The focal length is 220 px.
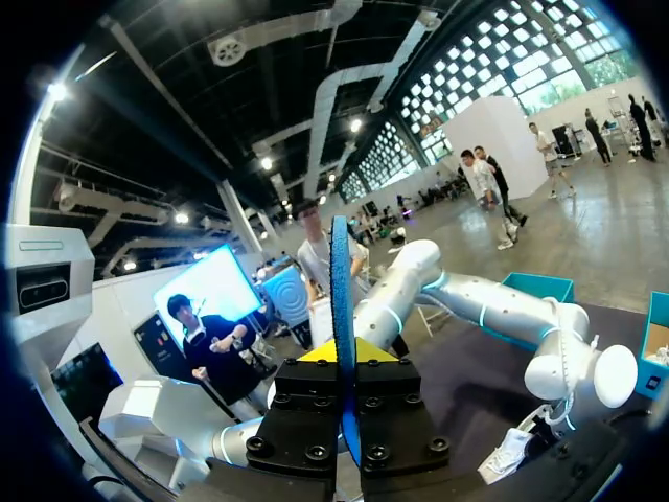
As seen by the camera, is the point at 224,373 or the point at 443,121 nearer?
the point at 224,373

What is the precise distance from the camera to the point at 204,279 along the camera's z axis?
1.691 m

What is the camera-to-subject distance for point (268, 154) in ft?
19.880

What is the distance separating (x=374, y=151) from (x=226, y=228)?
6.008 meters

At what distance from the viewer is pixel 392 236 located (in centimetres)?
495.9

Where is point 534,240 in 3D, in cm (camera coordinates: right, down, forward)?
(286.7, -26.5, 250.4)

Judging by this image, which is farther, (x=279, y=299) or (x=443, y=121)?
(x=443, y=121)

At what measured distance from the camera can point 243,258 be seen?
5806 millimetres

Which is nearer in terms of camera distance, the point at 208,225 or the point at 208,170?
the point at 208,170

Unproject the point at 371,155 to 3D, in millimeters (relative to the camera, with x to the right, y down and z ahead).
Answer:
(826, -3766, 7512)

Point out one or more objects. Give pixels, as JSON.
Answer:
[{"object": "insole", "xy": [340, 313]}]

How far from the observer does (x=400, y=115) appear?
6.558 meters

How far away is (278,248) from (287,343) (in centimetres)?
373.2

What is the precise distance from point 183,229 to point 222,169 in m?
2.316

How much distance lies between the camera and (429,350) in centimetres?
95.1

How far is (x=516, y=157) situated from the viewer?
3.853 metres

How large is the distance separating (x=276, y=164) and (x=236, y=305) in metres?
6.520

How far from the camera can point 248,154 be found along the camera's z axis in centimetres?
573.4
